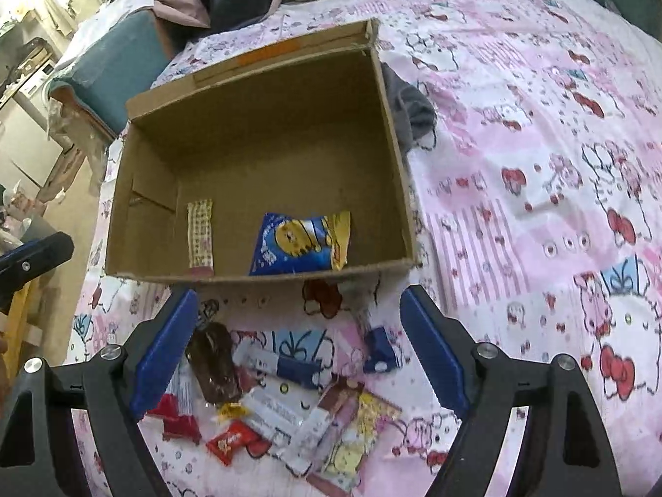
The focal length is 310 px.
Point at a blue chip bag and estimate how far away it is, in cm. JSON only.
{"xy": [290, 245], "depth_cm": 27.7}
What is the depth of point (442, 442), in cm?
16.0
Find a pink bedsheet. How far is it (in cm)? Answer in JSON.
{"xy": [559, 180], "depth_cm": 22.6}
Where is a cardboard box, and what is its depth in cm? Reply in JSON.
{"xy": [287, 126], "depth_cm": 34.0}
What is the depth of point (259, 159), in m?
0.352
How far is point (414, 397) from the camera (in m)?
0.192
